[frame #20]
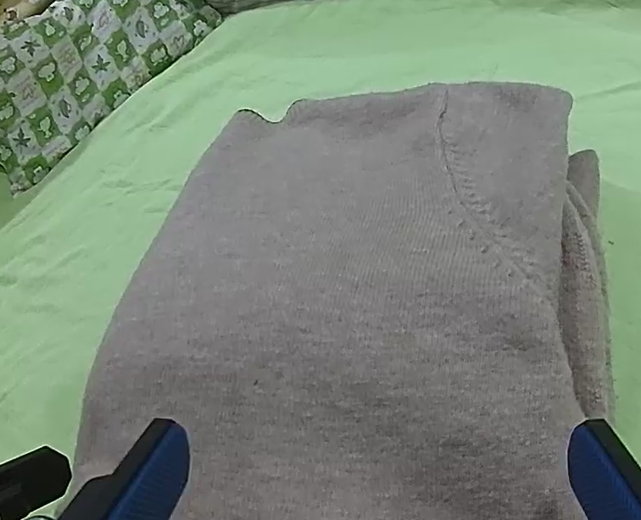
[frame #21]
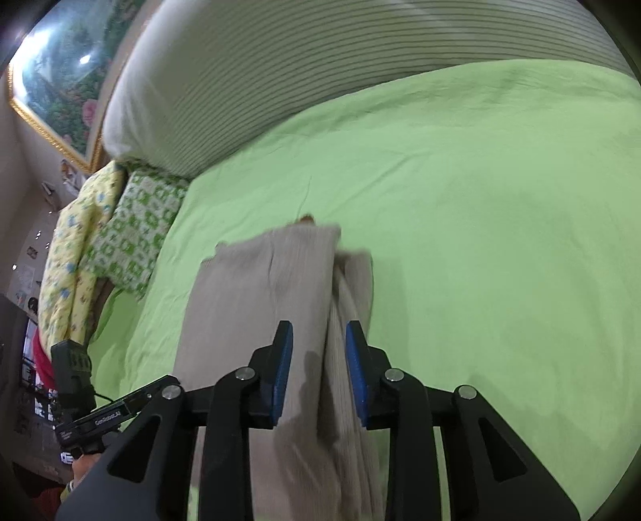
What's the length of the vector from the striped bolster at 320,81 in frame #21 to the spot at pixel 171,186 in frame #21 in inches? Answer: That's roughly 17.9 inches.
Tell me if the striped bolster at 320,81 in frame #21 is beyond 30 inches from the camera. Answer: Nope.
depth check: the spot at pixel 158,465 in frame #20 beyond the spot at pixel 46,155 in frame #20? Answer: Nope.
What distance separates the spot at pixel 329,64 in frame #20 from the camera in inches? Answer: The spot at pixel 329,64 in frame #20 sits about 17.9 inches away.
